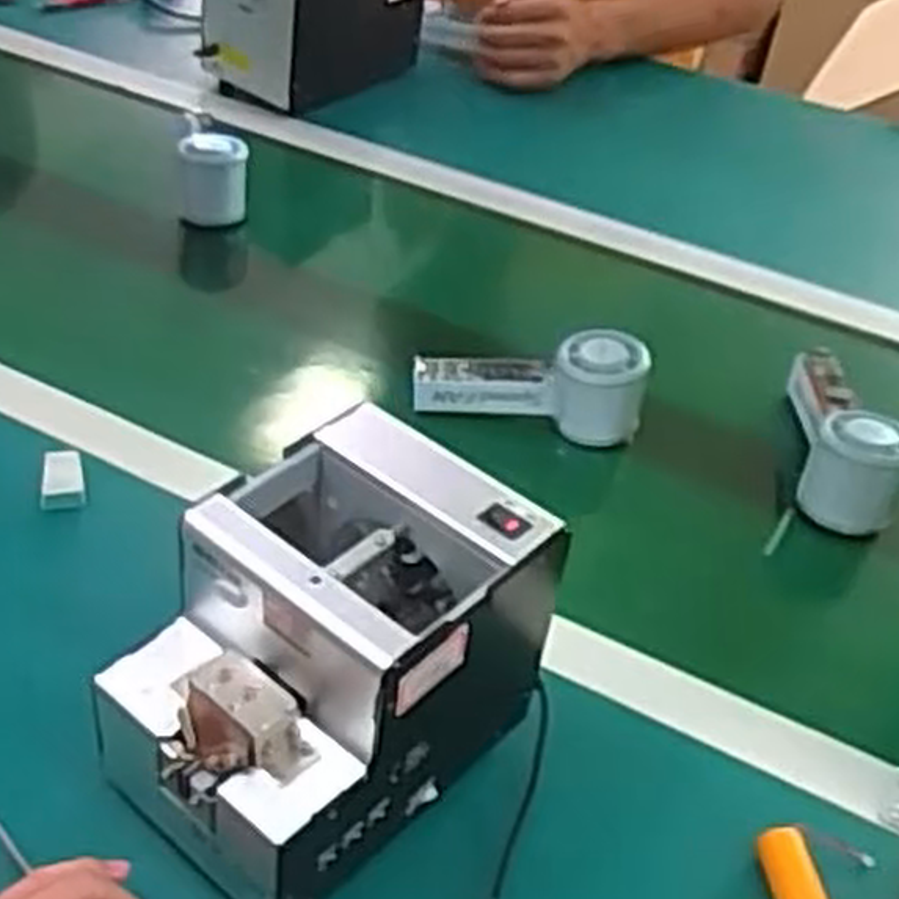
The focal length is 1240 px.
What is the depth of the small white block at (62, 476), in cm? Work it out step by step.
Edge pixels: (62, 449), (62, 510)
Physical size: about 3.8 cm
Size in the image = 510 - 449 = 61 px
Distance = focal length * physical size / size in the image = 1240 * 3.8 / 61 = 77.2 cm
